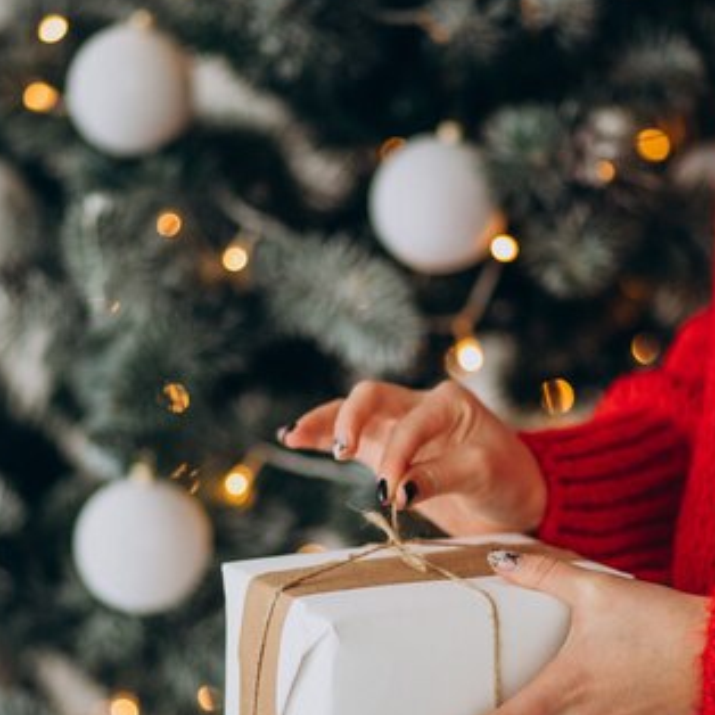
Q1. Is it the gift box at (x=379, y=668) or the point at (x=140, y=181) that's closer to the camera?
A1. the gift box at (x=379, y=668)

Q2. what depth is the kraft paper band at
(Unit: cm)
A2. 98.2 cm

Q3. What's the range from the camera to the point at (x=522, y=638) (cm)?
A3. 97.4 cm

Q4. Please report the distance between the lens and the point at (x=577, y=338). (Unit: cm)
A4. 156.1 cm

